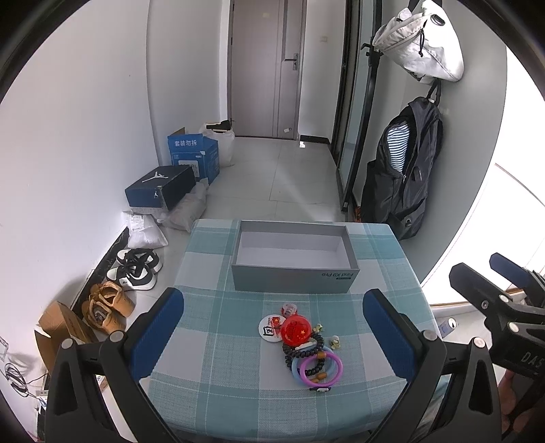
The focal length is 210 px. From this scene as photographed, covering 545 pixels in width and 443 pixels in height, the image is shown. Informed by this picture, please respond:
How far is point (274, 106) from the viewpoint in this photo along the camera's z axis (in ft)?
6.962

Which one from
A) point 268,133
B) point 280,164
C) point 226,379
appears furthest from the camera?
point 268,133

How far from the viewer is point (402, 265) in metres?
0.357

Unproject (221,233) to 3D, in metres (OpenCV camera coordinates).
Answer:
(-0.099, 0.002, 0.407)

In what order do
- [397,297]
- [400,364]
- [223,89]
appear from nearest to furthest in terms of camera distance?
[400,364]
[397,297]
[223,89]

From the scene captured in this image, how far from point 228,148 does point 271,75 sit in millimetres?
1204

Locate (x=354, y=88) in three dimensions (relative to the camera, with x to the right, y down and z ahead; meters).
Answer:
(0.550, -0.964, 1.085)

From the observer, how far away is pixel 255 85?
6.456 ft

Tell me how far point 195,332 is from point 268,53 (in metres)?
2.553

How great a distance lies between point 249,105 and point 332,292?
2440mm

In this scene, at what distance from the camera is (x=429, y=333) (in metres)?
0.060

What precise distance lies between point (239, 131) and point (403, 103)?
2.115 m

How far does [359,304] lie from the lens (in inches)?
11.82

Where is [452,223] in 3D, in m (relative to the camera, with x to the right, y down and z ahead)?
(0.459, -0.023, 0.387)

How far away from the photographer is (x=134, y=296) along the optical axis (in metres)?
0.708

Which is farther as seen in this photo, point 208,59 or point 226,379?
point 208,59

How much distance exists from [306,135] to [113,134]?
2.085 m

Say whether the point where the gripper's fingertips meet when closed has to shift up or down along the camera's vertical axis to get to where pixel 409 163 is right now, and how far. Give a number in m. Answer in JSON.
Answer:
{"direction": "up", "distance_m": 0.218}

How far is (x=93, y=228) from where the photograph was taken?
27.28 inches

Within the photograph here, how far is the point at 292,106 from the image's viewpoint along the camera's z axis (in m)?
2.095

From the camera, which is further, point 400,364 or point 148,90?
point 148,90

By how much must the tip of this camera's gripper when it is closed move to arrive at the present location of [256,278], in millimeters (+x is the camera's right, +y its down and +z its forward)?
(-22, 30, 159)

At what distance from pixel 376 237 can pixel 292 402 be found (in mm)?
361

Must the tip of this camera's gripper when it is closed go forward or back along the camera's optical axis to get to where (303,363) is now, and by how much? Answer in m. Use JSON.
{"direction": "forward", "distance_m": 0.086}

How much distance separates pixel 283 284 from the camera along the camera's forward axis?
29.9 centimetres

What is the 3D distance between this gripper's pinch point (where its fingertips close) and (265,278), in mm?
160

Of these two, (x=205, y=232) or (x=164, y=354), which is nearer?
(x=164, y=354)
